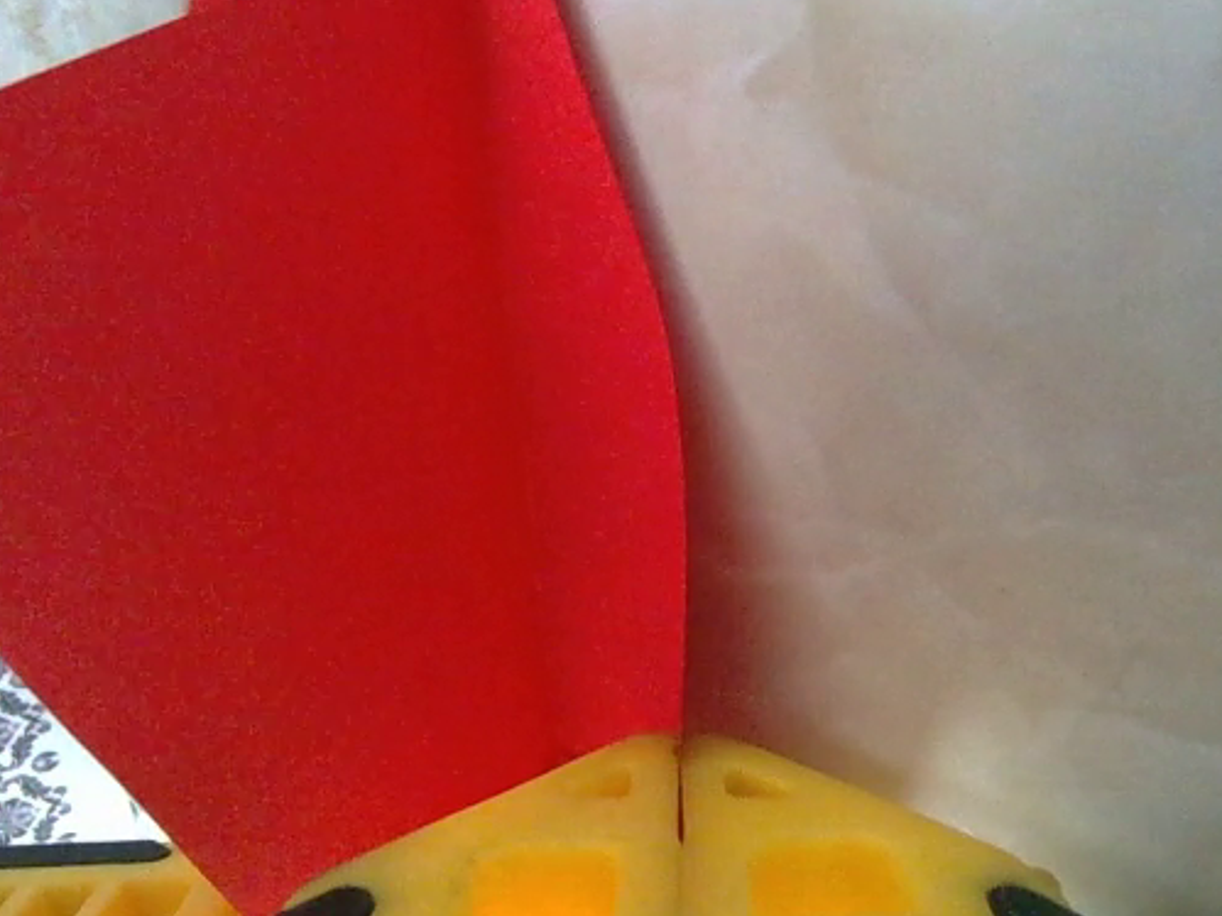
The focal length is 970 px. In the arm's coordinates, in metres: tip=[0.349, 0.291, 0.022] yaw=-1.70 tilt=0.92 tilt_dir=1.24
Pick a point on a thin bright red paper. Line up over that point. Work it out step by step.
Thin bright red paper: pixel (285, 429)
Spot straight below the gripper: (756, 744)
Error right in the picture ≈ -0.041 m
Error up in the picture ≈ 0.030 m
Picture right, in the arm's axes = (cos(yaw), sin(yaw)) = (cos(-1.70), sin(-1.70)) = (-0.129, -0.992)
Picture up, in the arm's axes = (-sin(yaw), cos(yaw)) = (0.992, -0.129)
Move = error right * picture right + error up * picture up = -0.041 * (-0.129, -0.992) + 0.030 * (0.992, -0.129) = (0.035, 0.037) m
New position = tip + move = (0.349, 0.291) + (0.035, 0.037) = (0.384, 0.328) m
Distance to move = sqrt(0.035^2 + 0.037^2) = 0.051 m
Already lined up (within 0.02 m)? 0.051 >= 0.02, so no
